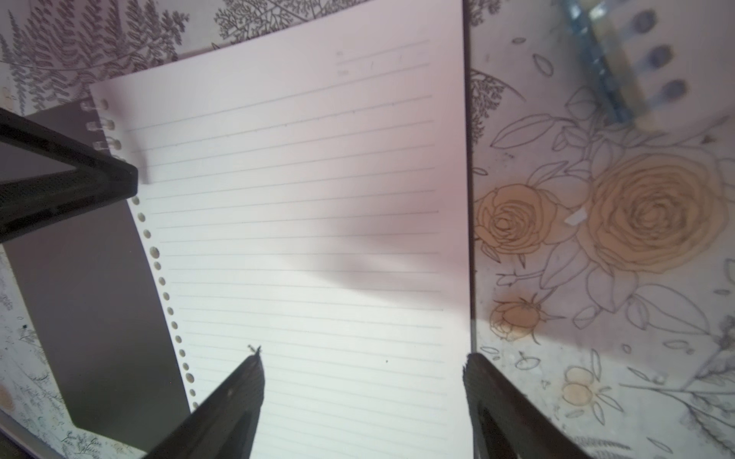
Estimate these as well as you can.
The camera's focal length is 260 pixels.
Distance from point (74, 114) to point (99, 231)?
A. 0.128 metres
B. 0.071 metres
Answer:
B
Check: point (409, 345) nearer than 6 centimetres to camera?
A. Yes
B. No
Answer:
B
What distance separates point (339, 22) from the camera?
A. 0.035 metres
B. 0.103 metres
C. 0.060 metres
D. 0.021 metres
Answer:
B
